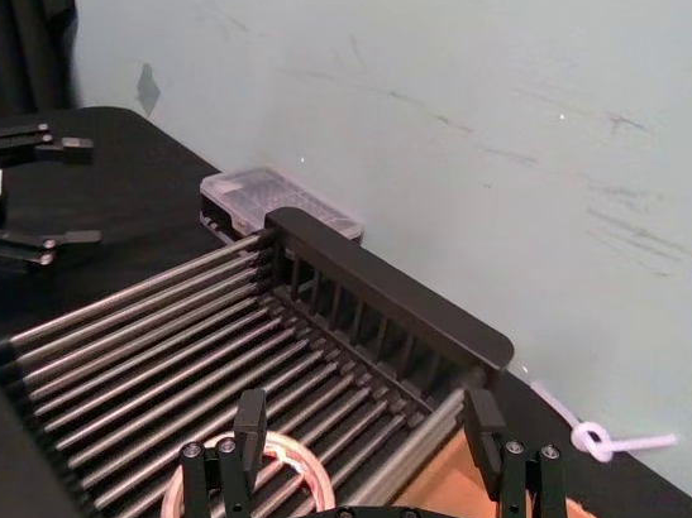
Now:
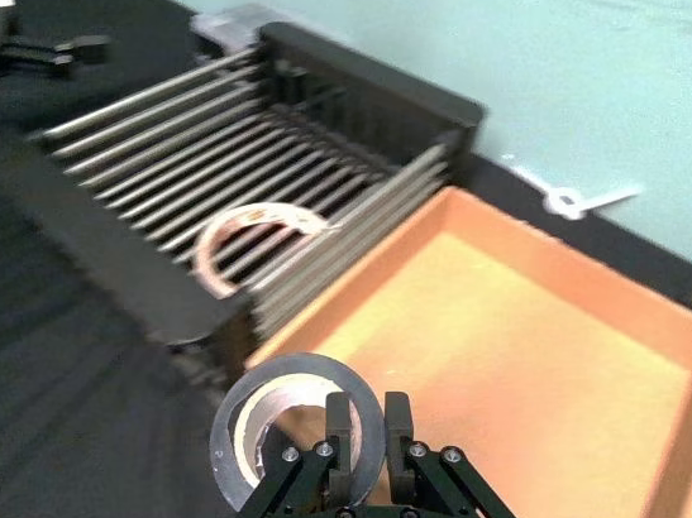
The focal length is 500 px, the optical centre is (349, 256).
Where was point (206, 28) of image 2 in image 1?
[217, 193]
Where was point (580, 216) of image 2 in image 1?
[610, 458]
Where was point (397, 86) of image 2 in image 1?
[414, 304]
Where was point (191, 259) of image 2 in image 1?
[156, 500]
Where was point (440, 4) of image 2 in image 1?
[461, 208]
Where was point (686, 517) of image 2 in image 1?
out of view
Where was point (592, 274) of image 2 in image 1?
out of view
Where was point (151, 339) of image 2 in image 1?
out of view
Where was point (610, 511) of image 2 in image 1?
out of view
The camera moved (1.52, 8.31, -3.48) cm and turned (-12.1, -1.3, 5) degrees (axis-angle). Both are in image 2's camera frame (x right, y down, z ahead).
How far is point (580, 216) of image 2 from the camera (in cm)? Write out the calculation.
Same point in image 1: (610, 458)
Lens distortion: small
With the camera's turn undone = (610, 458) rotated by (12.1, 1.3, -5) degrees = (621, 323)
Shift in y = 323 - 216 = 107 px
Pixels from centre = 323 - 256 = 67 px
Depth = (focal length * move down - pixels from centre * move ahead) / shift = (500 * 8.31 - 67 * (-3.48)) / 107 = (4155 - (-233.16)) / 107 = 4388.16 / 107 = 41.0 cm
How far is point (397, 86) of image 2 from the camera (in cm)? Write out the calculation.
Same point in image 1: (414, 304)
Lens distortion: small
With the camera's turn undone = (414, 304) rotated by (12.1, 1.3, -5) degrees = (425, 192)
Shift in y = 192 - 86 = 106 px
Pixels from centre = 192 - 256 = -64 px
Depth = (focal length * move down - pixels from centre * move ahead) / shift = (500 * 8.31 - (-64) * (-3.48)) / 106 = (4155 - 222.72) / 106 = 3932.28 / 106 = 37.1 cm
